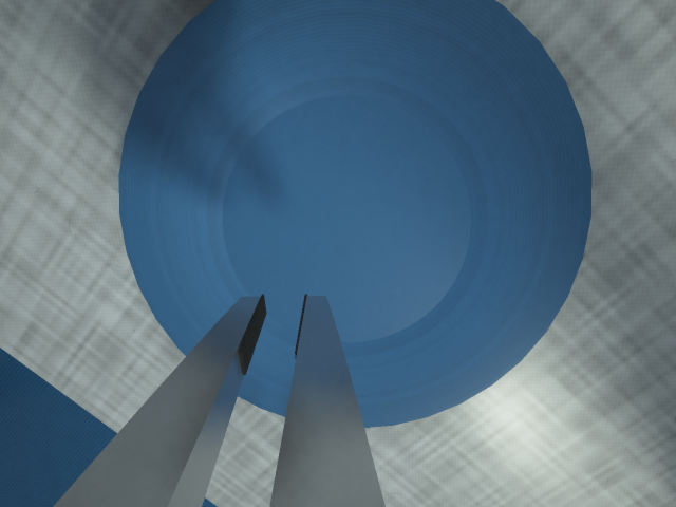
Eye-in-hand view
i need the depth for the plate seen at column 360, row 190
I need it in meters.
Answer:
0.143 m.
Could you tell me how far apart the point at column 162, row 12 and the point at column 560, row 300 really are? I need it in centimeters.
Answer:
21.8 cm.
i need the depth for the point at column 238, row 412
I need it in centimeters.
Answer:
18.5 cm.
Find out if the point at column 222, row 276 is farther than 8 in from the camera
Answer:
No.
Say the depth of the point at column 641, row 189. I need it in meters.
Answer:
0.138 m.
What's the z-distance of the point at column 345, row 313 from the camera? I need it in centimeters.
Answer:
15.9 cm.
